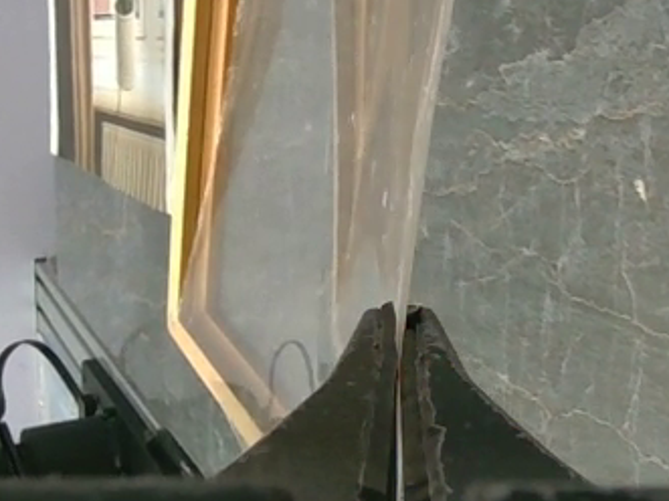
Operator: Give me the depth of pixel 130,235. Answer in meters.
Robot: approximately 0.581 m
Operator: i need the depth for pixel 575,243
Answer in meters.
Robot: approximately 0.224 m
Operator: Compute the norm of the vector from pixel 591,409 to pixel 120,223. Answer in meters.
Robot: approximately 0.432 m
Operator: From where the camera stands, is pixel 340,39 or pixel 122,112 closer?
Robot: pixel 340,39
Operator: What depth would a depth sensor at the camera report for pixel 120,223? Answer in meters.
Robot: approximately 0.597 m
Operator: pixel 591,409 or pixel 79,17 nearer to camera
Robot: pixel 591,409
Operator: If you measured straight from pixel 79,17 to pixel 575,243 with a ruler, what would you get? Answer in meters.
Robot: approximately 0.495 m
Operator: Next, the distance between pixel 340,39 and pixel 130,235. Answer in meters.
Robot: approximately 0.300 m
